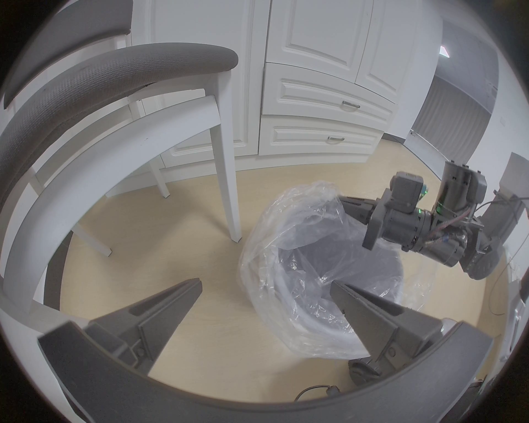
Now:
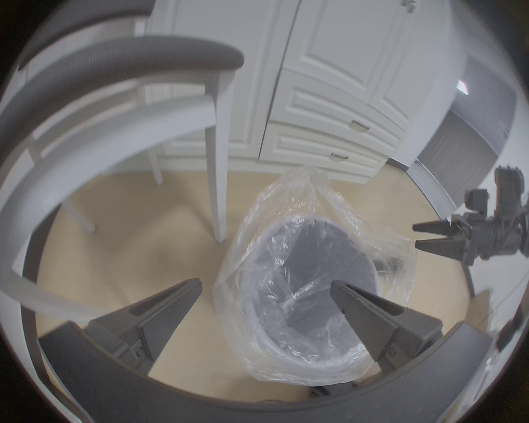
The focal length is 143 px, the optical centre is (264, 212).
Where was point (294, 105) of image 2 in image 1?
[284, 96]
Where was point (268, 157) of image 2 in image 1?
[267, 152]
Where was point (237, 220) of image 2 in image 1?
[249, 217]
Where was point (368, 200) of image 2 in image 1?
[371, 177]
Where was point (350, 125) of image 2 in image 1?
[340, 106]
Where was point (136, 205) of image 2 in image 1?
[147, 221]
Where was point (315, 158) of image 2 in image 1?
[313, 145]
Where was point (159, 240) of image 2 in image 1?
[176, 250]
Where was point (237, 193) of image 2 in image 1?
[244, 192]
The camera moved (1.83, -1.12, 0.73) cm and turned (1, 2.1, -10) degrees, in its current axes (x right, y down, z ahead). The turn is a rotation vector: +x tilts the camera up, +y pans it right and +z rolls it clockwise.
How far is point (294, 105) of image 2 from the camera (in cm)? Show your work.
In image 1: (284, 96)
Lens distortion: too large to triangulate
Depth: about 41.8 cm
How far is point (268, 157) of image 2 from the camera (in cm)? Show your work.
In image 1: (267, 152)
Lens distortion: small
Without the rotation = (267, 152) rotated by (-1, -2.1, 10) degrees = (272, 156)
Disparity in x = 272 - 268 = 4 px, too small to triangulate
Depth: about 60.1 cm
